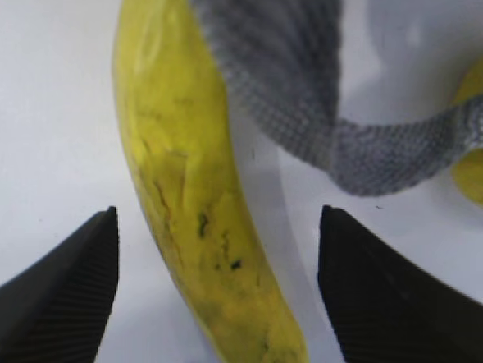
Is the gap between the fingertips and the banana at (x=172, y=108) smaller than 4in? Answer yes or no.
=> Yes
